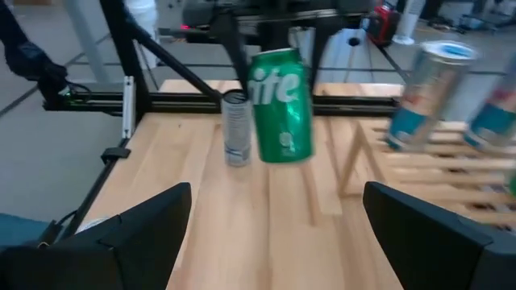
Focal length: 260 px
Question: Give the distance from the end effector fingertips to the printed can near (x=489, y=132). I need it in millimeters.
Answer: 373 mm

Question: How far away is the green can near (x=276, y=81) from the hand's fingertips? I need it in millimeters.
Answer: 173 mm

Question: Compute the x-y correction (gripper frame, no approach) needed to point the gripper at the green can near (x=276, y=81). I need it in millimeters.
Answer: 9 mm right, 24 mm up

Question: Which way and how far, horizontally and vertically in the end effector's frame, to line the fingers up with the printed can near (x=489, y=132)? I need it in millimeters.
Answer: 292 mm right, 46 mm down

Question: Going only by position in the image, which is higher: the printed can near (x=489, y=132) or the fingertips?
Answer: the printed can near (x=489, y=132)

